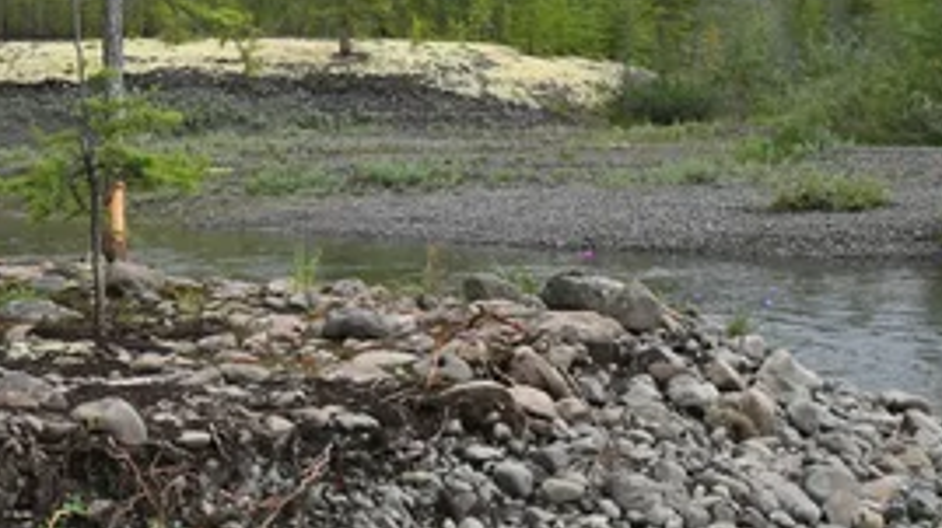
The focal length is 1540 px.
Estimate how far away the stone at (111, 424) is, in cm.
543.0
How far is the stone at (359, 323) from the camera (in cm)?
766.0
